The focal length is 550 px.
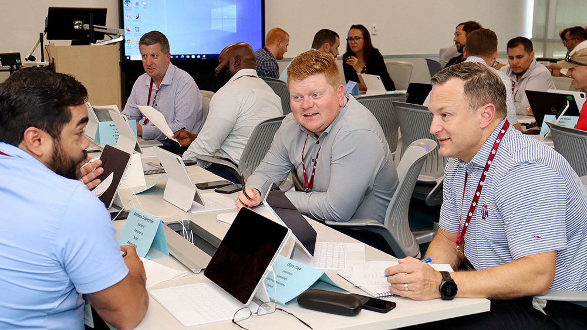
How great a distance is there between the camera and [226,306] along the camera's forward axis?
55.0 inches

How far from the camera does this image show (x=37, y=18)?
21.3ft

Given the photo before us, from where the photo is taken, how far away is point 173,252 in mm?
1760

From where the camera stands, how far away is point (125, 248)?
1.56m

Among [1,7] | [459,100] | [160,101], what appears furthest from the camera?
[1,7]

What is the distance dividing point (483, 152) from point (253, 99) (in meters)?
2.05

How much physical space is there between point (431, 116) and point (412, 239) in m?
1.29

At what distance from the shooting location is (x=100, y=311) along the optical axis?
4.10 ft

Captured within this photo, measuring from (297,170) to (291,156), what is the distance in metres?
0.09

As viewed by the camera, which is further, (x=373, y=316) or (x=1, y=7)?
(x=1, y=7)

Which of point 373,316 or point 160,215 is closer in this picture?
point 373,316

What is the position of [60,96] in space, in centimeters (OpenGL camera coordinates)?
(-55, 16, -129)

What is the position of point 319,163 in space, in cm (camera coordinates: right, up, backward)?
(12, 1, -249)

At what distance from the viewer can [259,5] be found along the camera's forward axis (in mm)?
7539

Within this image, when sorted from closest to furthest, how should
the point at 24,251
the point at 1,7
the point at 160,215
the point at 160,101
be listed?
the point at 24,251, the point at 160,215, the point at 160,101, the point at 1,7

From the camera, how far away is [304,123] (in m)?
2.46

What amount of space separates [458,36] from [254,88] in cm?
479

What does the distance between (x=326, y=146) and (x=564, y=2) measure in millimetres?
9137

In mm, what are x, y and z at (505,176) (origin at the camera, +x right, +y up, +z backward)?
(620, -34, -1605)

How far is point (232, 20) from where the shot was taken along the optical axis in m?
7.40

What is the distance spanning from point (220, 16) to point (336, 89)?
17.4ft

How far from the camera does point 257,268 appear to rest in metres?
1.40
